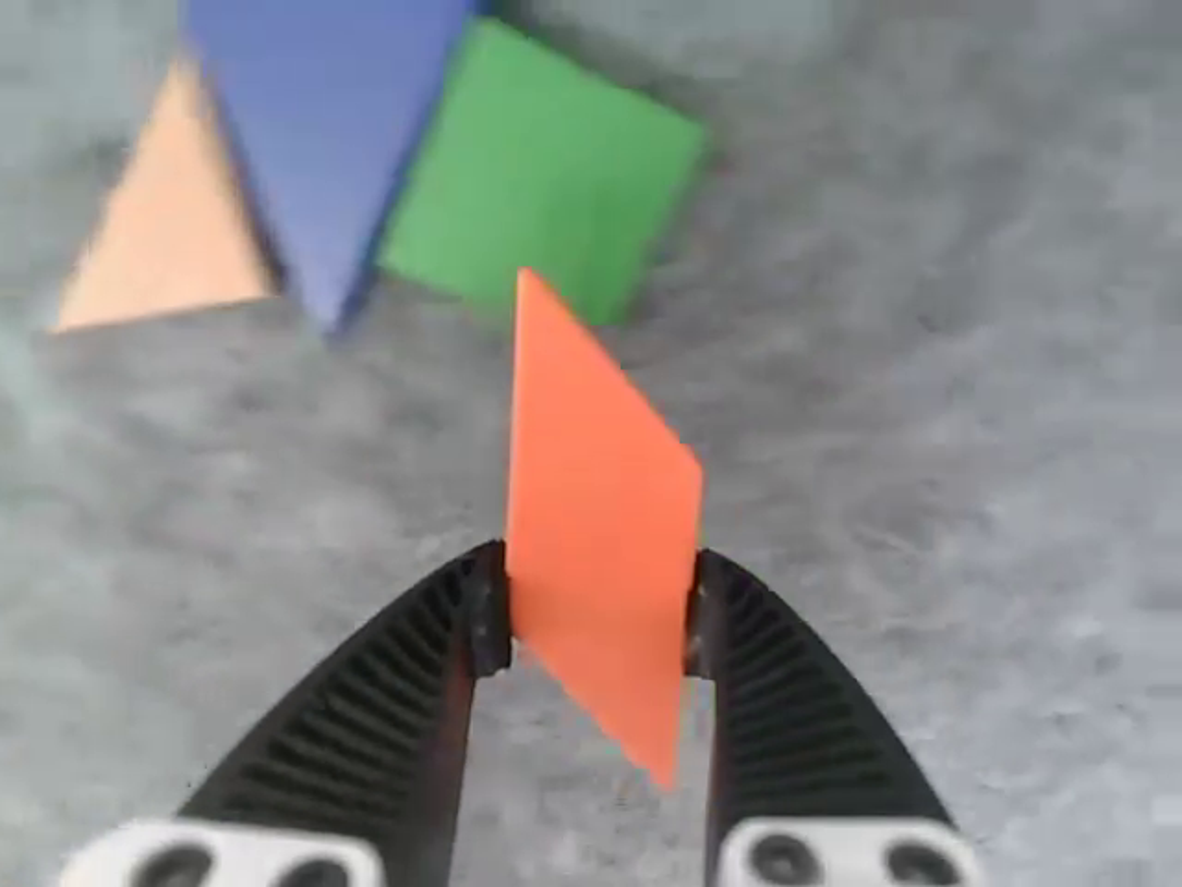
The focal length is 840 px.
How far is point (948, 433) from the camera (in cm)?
14.6
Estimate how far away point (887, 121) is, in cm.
12.6
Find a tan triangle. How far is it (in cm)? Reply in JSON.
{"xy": [167, 230], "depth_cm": 12.9}
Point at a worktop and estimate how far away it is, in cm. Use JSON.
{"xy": [959, 368], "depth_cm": 14.1}
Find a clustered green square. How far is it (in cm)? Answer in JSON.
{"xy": [545, 167], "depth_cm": 12.4}
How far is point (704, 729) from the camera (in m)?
0.169
